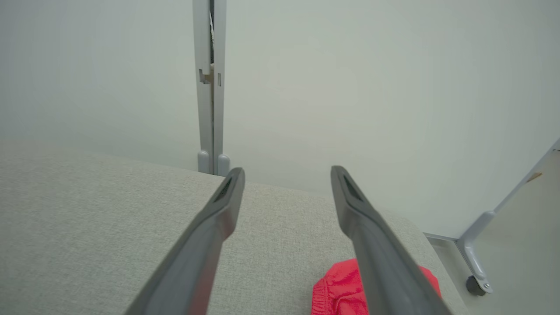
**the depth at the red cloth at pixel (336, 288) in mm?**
234 mm

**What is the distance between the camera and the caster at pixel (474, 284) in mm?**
707 mm

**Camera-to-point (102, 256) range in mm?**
259 mm

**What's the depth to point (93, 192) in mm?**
343 mm

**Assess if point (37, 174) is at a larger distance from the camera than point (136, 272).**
Yes

